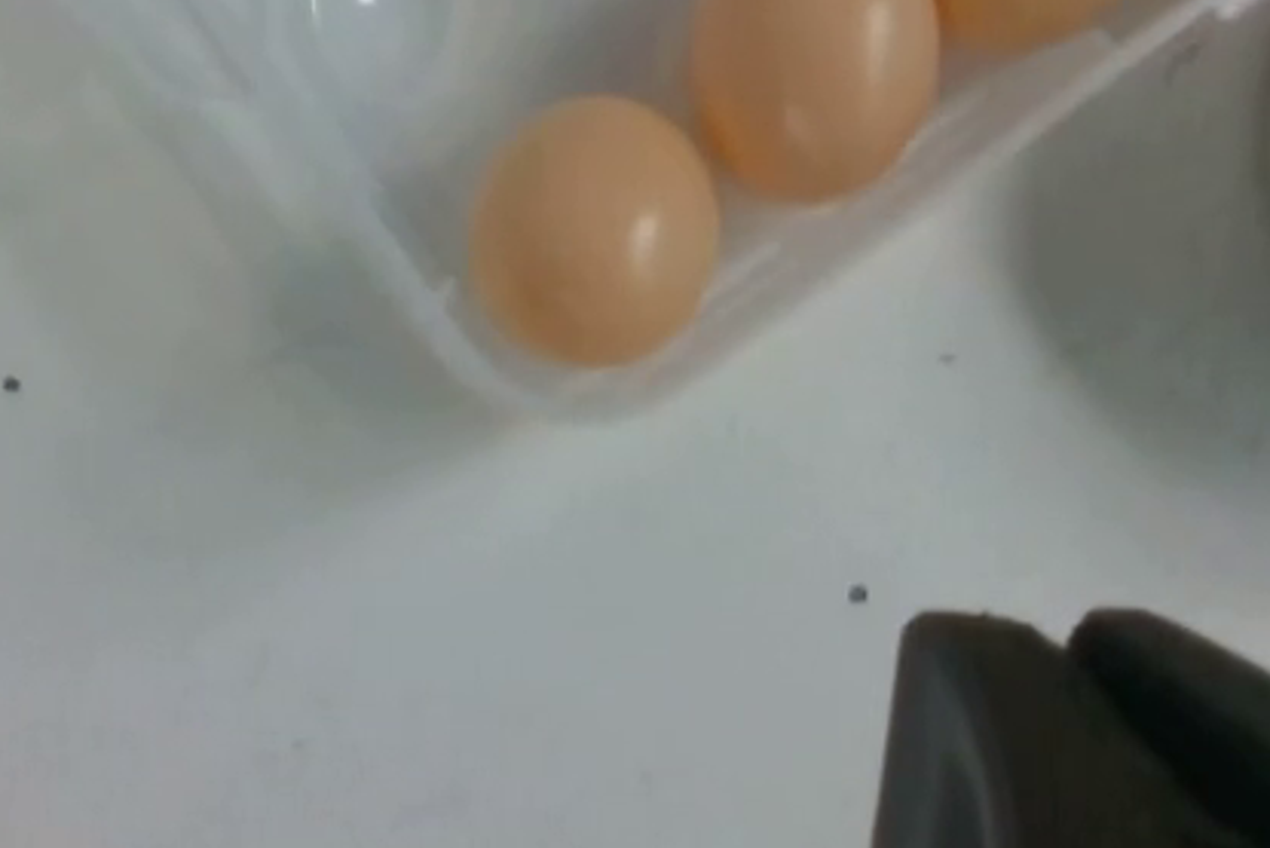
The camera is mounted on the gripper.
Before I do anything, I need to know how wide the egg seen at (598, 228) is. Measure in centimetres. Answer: 4.3 centimetres
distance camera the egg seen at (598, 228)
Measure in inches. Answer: 12.2 inches
